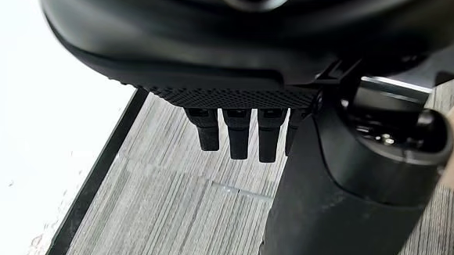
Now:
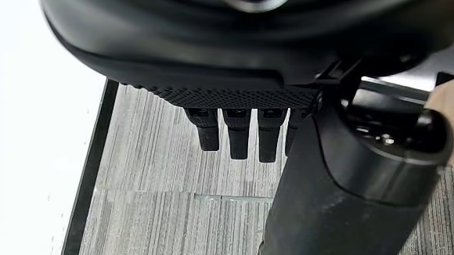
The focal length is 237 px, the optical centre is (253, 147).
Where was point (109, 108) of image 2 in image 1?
hidden
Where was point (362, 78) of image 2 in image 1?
on the gripper
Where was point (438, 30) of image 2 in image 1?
on the gripper
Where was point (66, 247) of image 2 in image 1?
[75, 205]
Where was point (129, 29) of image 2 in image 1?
on the gripper
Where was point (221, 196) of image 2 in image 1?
[238, 190]
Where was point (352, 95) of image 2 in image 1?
on the gripper
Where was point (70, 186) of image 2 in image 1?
[95, 147]
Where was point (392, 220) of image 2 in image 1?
on the gripper
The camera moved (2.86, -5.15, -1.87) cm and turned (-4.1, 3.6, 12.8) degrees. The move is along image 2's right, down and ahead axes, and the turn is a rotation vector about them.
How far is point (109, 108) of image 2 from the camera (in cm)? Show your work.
In image 1: hidden, so can't triangulate
Depth by eye ≈ 73.7 cm
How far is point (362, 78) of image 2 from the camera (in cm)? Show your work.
In image 1: it moves with the camera, so can't triangulate
Depth by eye ≈ 5.4 cm
